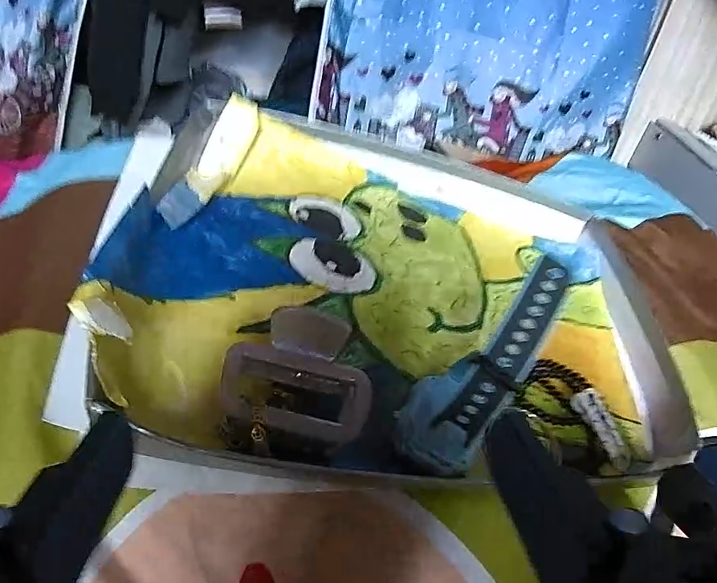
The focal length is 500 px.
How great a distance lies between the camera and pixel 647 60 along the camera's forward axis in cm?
87.2

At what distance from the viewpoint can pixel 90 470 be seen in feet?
0.254

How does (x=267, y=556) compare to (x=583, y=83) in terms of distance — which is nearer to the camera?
(x=267, y=556)

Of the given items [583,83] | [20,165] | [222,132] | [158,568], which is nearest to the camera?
[158,568]

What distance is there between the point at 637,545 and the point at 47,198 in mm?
378

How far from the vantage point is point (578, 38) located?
754 millimetres

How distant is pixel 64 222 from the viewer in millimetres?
281

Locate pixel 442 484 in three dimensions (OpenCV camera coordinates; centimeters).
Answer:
(3.9, 8.6, 20.8)

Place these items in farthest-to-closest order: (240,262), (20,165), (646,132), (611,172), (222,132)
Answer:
(646,132) → (611,172) → (20,165) → (222,132) → (240,262)

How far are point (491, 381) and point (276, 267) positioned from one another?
14.7 cm

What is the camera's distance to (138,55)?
748mm

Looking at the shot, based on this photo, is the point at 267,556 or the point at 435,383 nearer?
the point at 267,556

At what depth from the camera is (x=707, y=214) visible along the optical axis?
2.589ft

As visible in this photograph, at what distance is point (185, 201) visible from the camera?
27.5 cm

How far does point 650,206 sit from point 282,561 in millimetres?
542

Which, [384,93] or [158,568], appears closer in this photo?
[158,568]

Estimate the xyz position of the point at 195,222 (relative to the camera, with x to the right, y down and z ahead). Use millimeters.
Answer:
(-96, -41, 279)

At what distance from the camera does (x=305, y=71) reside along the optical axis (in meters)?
1.027

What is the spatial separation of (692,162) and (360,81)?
2.352 feet

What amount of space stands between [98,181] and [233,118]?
0.110 m

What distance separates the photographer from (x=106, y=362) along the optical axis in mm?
166

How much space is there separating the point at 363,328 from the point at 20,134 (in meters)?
0.836

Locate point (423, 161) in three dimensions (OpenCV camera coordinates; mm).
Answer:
(51, -100, 368)
